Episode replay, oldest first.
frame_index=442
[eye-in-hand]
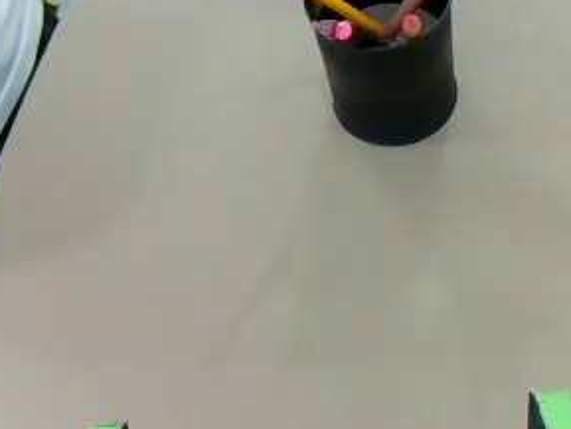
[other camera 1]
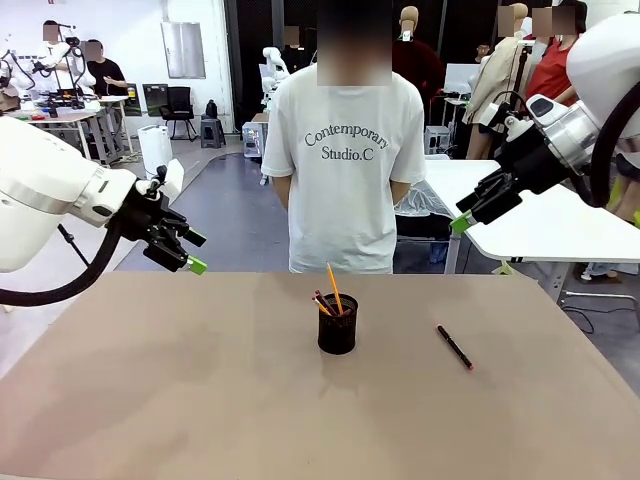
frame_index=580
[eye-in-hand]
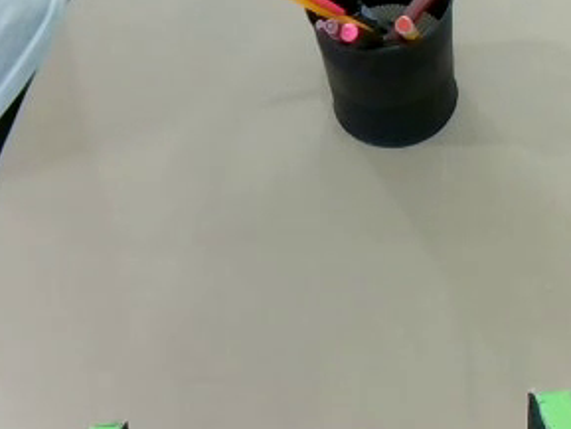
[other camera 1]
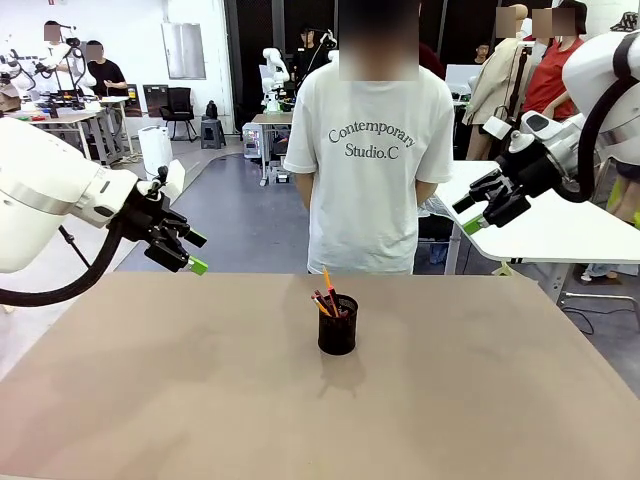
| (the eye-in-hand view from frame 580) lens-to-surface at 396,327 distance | 15.8 inches |
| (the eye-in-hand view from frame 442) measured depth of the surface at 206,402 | 16.0 inches |
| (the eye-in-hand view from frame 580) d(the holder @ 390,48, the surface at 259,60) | 6.3 inches |
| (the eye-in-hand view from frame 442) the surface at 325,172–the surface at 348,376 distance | 5.2 inches |
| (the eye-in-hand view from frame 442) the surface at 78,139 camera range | 20.1 inches |
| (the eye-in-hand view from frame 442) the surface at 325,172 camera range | 17.8 inches |
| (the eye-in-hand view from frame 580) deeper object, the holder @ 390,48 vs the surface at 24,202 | the surface at 24,202 |
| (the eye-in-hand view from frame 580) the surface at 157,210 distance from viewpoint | 18.5 inches |
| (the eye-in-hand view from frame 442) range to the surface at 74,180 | 19.5 inches |
